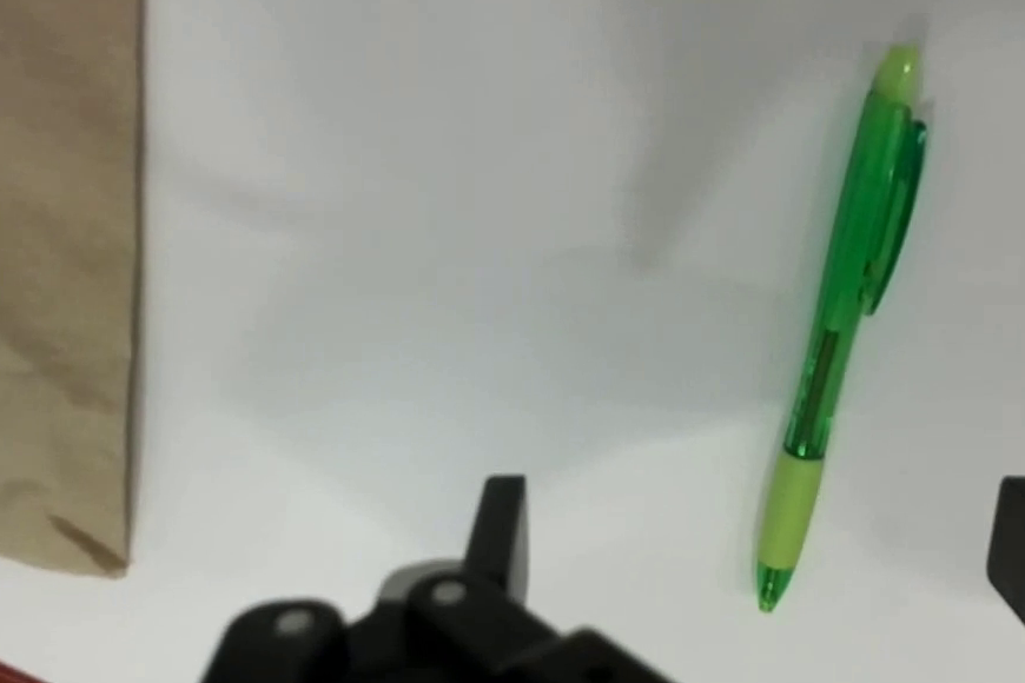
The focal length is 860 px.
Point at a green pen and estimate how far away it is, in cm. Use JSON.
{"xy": [846, 269], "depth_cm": 19.6}
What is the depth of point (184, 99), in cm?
19.3
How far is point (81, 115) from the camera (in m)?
0.195
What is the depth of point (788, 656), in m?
0.260
